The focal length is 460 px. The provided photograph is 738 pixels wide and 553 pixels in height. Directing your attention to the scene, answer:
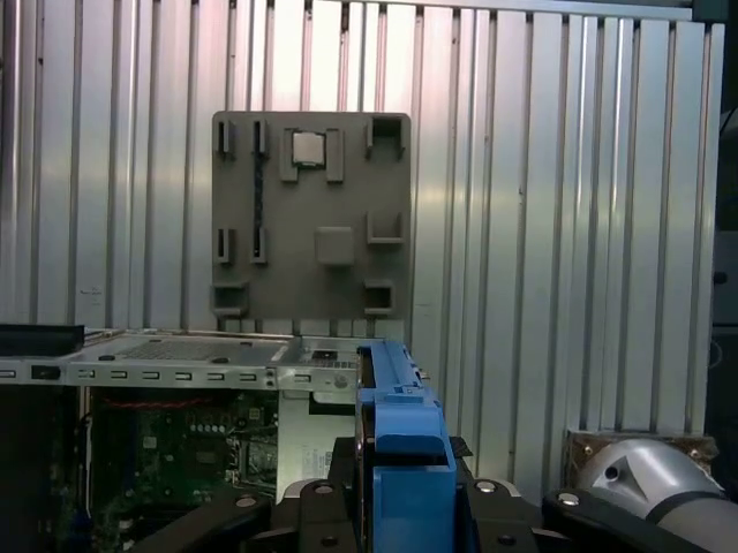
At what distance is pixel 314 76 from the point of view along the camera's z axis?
1.594 ft

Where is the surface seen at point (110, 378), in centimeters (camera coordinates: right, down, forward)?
(-17.7, 6.5, 31.1)

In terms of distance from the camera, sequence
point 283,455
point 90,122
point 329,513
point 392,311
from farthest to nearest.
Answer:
point 90,122 → point 392,311 → point 283,455 → point 329,513

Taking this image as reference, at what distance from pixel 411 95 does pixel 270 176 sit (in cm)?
17.4

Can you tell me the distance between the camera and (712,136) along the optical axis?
1.639 feet

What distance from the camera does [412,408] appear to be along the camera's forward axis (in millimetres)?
134

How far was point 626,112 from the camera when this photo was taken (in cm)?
49.7

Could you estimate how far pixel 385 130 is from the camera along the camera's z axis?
464 mm

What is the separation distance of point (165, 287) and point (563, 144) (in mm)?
455

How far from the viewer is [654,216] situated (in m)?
0.498

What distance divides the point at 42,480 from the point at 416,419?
19.59 inches

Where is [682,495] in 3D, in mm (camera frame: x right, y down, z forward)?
(284, 192, 407)

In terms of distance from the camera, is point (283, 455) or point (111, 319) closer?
point (283, 455)

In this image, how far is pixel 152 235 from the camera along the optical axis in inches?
19.01

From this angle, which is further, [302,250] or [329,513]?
[302,250]

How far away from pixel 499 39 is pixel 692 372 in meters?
0.424

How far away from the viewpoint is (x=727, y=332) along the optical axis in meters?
0.971

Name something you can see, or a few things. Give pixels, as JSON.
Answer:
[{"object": "plate", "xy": [313, 219]}]
